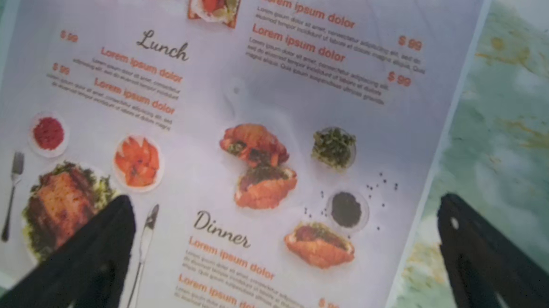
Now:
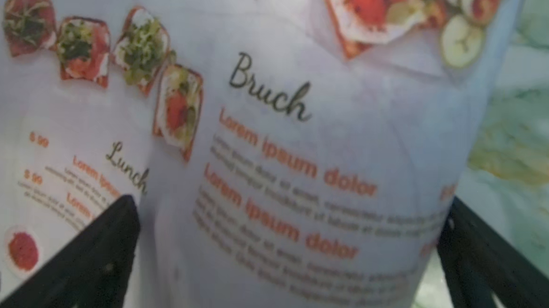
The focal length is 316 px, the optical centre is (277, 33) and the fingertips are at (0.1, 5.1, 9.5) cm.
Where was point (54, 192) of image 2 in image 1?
[81, 80]
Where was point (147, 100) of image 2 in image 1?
out of view
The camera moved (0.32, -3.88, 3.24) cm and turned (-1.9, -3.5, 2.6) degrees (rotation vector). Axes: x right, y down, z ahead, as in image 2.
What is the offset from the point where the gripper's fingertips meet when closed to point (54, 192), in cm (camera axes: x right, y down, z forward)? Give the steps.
Same point in image 1: (81, 80)
Lens distortion: small
Corrected for the turn = (81, 80) rotated by (1.9, 3.5, -2.6) degrees = (110, 76)
Shift in y = 76 - 192 = -116 px
Pixels from centre = 76 - 33 = 43 px
Depth = (focal length * move down - pixels from centre * move ahead) / shift = (316 * (-3.88) - 43 * 3.24) / (-116) = (-1226.08 - 139.32) / (-116) = -1365.4 / (-116) = 11.8 cm
Right of the camera: about -8.4 cm
Down from the camera: about 5.6 cm
From the fingertips = (right, down, depth) - fingertips = (-8.4, 5.6, 11.8) - (0.1, 5.1, 9.5) = (-8.5, 0.5, 2.3) cm
Between the fingers? no
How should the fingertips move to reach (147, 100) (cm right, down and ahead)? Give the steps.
Same point in image 1: out of view, so can't triangulate
Depth by eye: about 11.2 cm
Right of the camera: about -4.6 cm
Down from the camera: about 2.2 cm
From the fingertips = (right, down, depth) - fingertips = (-4.6, 2.2, 11.2) - (0.1, 5.1, 9.5) = (-4.7, -2.9, 1.7) cm
Between the fingers? no
